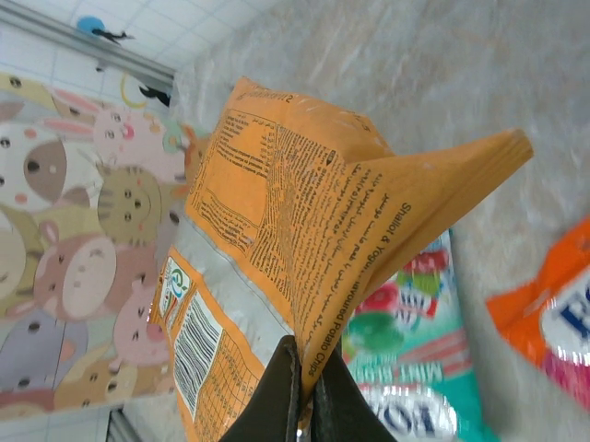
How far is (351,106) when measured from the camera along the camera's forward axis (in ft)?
1.190

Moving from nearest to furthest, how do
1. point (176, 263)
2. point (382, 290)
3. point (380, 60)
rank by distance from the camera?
point (176, 263), point (382, 290), point (380, 60)

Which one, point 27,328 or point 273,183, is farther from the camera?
point 27,328

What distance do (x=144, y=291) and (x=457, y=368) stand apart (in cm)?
21.1

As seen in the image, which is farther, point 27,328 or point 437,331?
point 437,331

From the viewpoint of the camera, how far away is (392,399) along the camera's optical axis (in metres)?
0.249

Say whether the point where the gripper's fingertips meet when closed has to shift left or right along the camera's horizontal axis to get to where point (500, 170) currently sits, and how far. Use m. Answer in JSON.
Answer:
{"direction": "right", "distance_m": 0.042}

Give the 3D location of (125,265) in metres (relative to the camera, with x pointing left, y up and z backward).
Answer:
(0.112, -0.029, -0.232)

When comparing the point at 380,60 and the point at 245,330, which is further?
the point at 380,60

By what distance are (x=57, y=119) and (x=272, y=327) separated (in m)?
0.187

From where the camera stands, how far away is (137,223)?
0.773ft

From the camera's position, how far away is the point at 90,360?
23.0 cm

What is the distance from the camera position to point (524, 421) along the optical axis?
0.219m

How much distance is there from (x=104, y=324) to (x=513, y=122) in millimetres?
305

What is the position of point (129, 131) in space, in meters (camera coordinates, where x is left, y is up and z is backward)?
(0.110, 0.059, -0.234)

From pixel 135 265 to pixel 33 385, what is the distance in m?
0.088

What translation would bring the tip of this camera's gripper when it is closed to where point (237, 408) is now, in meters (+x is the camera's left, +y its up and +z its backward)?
(0.021, -0.024, -0.018)

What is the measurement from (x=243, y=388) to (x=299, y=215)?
0.189 ft

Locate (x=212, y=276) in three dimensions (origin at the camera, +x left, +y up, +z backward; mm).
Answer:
(34, -22, -141)

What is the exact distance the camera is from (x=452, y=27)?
291 millimetres

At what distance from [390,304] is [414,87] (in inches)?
7.29

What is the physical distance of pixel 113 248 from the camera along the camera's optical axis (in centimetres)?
22.6

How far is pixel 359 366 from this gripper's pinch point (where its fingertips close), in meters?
0.198

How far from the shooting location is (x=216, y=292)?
5.40 inches

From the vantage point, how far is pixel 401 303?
25.7 cm

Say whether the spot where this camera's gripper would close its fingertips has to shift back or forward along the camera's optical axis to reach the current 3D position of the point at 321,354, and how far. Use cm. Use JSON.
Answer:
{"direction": "back", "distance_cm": 1.7}

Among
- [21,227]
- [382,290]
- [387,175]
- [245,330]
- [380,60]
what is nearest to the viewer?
[387,175]
